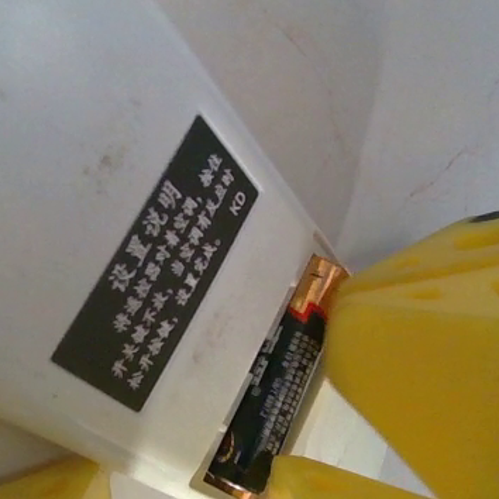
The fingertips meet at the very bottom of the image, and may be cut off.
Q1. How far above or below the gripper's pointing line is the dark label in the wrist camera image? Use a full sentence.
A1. In the gripper frame, the vertical correction needed to align with the dark label is 4.3 cm up.

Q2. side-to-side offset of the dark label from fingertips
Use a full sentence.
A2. To line the gripper up with the dark label, it needs to move 0.4 cm to the left.

